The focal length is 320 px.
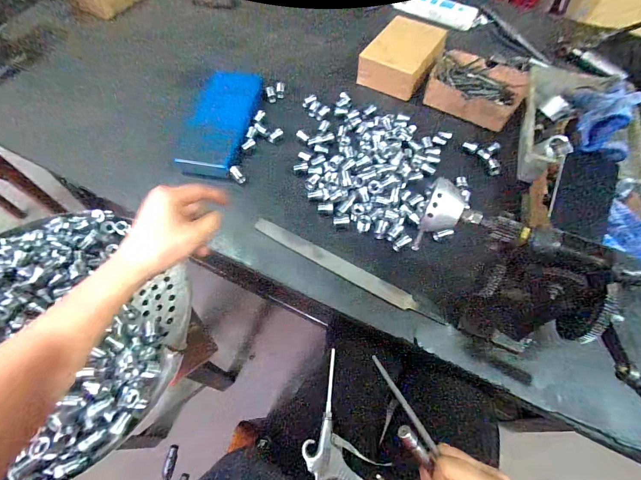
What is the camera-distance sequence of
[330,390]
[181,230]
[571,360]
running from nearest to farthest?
[181,230] < [571,360] < [330,390]

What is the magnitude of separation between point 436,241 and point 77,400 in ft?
1.609

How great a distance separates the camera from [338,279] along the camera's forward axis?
45.2 centimetres

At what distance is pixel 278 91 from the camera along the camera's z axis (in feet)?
2.121

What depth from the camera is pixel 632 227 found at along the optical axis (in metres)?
0.447

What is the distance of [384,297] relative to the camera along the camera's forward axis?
433mm

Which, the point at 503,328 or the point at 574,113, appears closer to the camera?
the point at 503,328

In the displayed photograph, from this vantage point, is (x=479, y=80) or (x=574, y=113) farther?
(x=479, y=80)

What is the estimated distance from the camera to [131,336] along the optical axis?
1.405ft

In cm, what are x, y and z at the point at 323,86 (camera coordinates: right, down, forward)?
(0.7, -30.9, 65.9)

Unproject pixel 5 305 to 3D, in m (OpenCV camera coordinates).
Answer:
(-0.385, 0.080, 0.391)

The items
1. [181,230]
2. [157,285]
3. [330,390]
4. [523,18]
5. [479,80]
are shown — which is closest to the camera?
[181,230]

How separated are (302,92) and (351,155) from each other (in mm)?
214

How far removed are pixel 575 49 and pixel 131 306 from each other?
1.040 meters

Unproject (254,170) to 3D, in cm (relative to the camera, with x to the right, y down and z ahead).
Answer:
(-11.1, -11.7, 54.4)

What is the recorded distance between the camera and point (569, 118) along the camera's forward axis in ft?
1.806

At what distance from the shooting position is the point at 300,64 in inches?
27.32

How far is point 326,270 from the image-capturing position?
45.7cm

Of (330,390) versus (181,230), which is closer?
(181,230)

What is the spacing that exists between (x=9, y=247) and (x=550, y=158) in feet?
2.696

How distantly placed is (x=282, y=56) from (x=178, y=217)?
525 mm

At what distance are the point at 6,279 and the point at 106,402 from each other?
8.26 inches

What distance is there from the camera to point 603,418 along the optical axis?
360 mm
